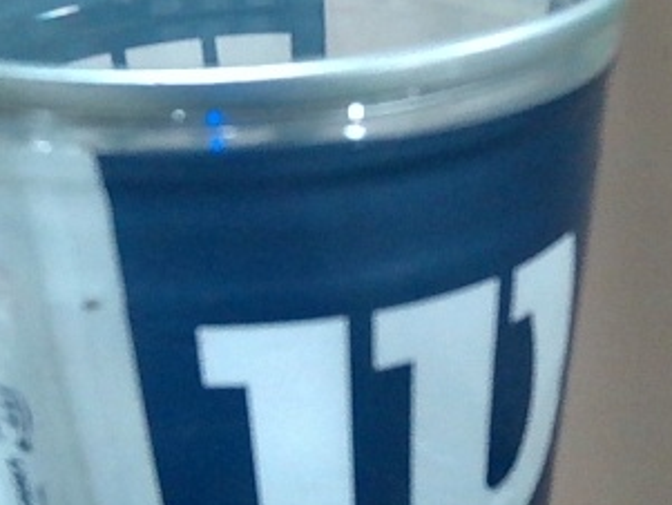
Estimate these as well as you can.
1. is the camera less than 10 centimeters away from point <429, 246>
Yes.
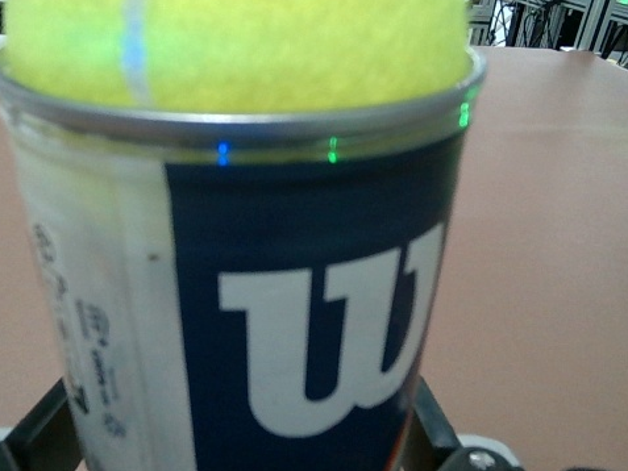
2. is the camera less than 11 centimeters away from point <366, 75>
Yes.
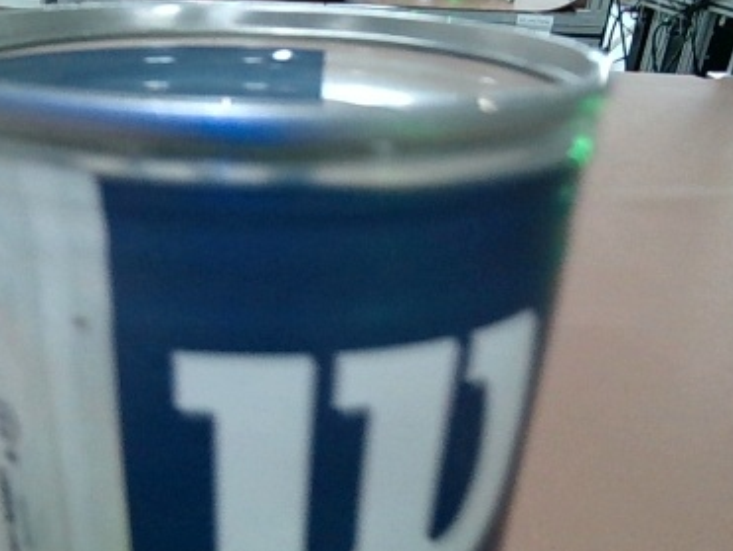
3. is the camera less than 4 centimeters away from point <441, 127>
No.
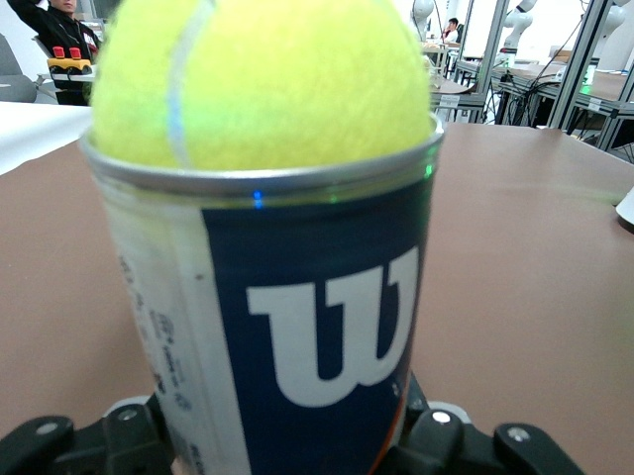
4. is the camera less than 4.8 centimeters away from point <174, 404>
No.
